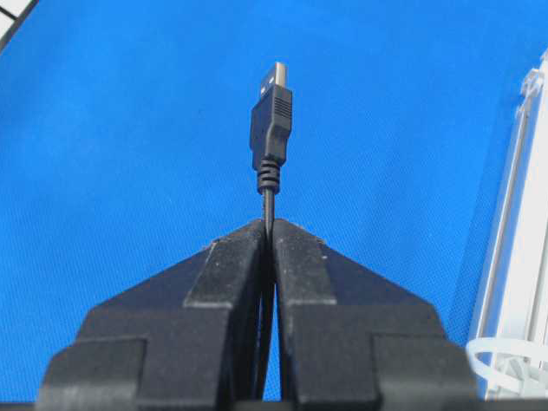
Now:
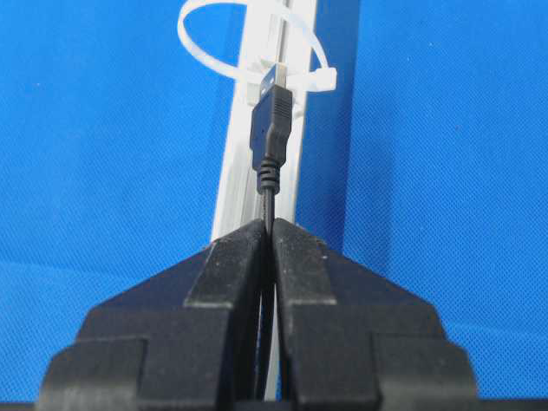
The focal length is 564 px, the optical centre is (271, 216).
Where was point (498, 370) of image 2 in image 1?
out of view
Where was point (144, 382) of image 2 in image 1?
on the gripper
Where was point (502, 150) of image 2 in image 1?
out of view
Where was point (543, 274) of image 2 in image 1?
out of view
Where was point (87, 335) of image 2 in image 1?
on the gripper
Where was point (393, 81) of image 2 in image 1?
out of view
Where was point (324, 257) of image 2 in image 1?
on the gripper
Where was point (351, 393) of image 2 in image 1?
on the gripper
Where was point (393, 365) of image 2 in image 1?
on the gripper
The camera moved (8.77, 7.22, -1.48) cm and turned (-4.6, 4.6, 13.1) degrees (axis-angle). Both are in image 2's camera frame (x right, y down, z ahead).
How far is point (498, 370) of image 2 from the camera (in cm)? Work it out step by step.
Same point in image 1: out of view, so can't triangulate
Depth by eye ≈ 20.7 cm
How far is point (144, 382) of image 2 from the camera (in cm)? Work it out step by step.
Same point in image 1: it moves with the camera, so can't triangulate
Depth by eye ≈ 6.5 cm
